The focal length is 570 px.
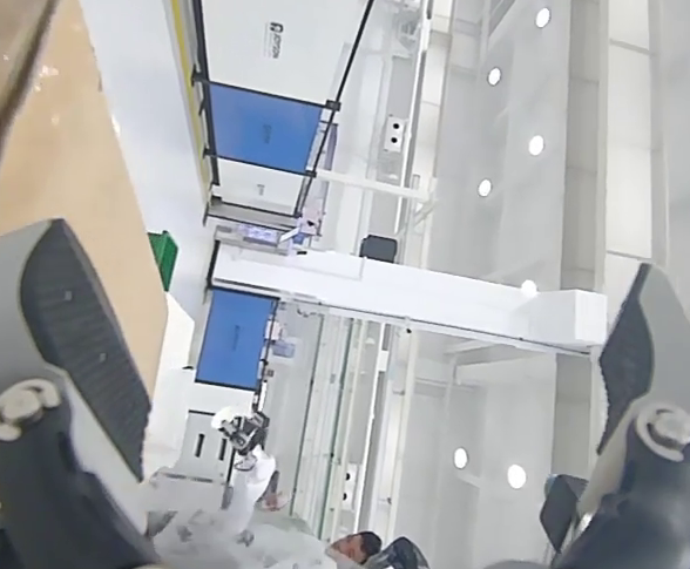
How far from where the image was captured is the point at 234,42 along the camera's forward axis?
3.53 meters

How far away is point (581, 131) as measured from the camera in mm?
5557

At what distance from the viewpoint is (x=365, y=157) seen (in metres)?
6.62

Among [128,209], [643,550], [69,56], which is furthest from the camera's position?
[128,209]

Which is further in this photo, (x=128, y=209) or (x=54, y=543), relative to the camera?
(x=128, y=209)

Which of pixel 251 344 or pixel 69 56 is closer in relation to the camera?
pixel 69 56

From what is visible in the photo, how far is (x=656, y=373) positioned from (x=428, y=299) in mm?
6013

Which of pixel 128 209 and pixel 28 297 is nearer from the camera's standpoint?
pixel 28 297

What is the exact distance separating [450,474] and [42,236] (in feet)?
22.94

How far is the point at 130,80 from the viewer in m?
2.80

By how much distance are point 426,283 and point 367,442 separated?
214.6 cm

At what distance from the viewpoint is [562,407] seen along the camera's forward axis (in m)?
5.64

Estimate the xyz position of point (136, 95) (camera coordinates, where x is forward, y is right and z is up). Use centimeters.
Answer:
(293.8, -112.2, 101.9)

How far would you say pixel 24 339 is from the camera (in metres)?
0.08

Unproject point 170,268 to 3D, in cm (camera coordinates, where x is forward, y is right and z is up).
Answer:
(231.3, -71.5, 6.9)

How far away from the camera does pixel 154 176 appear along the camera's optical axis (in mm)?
3686

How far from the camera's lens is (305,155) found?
480.7cm

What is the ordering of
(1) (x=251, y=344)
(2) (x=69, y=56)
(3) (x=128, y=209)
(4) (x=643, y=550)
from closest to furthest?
(4) (x=643, y=550) → (2) (x=69, y=56) → (3) (x=128, y=209) → (1) (x=251, y=344)

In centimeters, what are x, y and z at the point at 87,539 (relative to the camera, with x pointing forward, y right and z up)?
(6.8, -3.1, -3.0)

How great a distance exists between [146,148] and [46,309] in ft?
11.81

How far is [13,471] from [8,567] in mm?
19

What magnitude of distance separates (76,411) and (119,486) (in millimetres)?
15

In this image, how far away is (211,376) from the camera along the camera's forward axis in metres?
6.67
